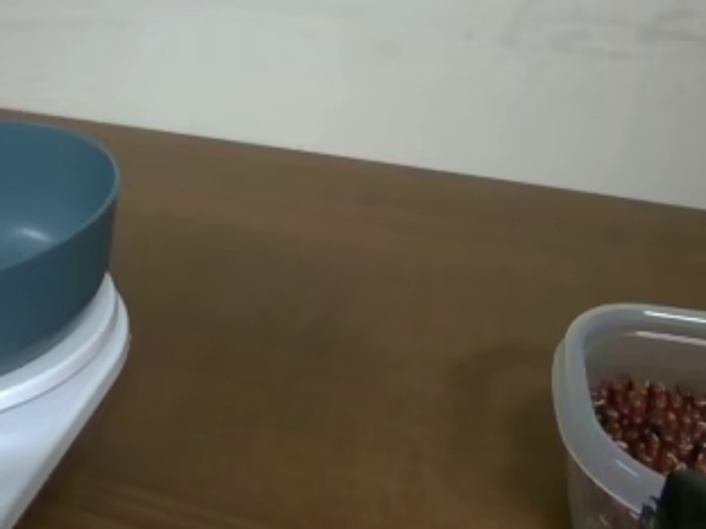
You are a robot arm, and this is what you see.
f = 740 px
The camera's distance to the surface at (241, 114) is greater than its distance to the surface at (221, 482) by 313 millimetres.
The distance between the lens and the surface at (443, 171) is 629 millimetres.
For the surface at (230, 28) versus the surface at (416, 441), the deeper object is the surface at (230, 28).
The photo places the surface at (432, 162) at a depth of 627 millimetres.
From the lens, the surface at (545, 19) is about 553 millimetres away.
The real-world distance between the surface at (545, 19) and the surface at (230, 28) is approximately 250 millimetres.
